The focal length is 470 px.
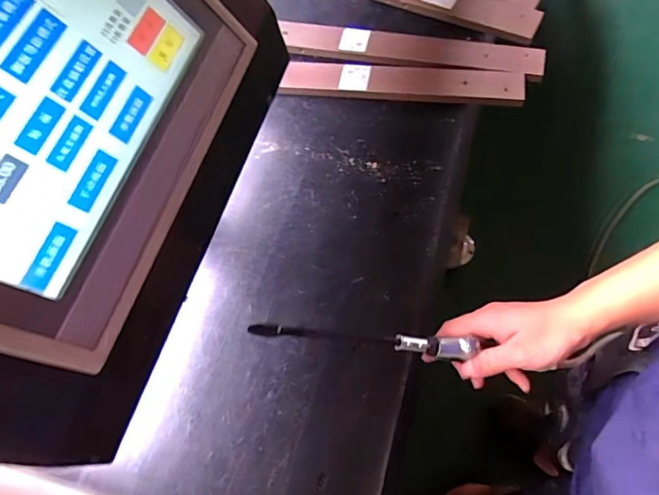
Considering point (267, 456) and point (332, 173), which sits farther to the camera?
point (332, 173)

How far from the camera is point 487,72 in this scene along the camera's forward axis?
2.221 ft

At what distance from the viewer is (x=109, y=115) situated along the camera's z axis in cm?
22.8

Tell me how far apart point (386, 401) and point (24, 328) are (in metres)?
0.395

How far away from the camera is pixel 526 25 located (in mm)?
705

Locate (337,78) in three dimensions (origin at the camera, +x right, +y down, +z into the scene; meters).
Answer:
(0.014, -0.266, 0.724)

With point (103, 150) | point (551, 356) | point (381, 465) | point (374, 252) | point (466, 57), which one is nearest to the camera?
point (103, 150)

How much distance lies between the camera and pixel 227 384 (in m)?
0.575

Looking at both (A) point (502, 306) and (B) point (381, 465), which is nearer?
(A) point (502, 306)

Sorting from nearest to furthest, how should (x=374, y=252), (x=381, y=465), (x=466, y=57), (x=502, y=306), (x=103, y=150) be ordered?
(x=103, y=150)
(x=502, y=306)
(x=381, y=465)
(x=374, y=252)
(x=466, y=57)

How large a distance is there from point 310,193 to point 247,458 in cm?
33.1

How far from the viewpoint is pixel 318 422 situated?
0.529 meters

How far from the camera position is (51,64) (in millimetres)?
209

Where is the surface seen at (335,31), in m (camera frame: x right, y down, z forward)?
(0.011, -0.357, 0.759)

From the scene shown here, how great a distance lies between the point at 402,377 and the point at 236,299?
227 millimetres

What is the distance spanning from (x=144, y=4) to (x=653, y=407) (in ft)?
1.451

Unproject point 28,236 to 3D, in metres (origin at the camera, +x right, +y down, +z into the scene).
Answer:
(-0.121, -0.005, 0.207)

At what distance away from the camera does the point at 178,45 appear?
0.829 feet

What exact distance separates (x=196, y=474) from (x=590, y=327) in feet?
1.422

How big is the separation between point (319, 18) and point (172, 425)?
2.177 ft

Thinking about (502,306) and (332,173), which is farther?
(332,173)

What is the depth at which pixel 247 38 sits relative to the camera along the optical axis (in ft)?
0.926

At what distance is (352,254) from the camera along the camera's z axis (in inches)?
24.06
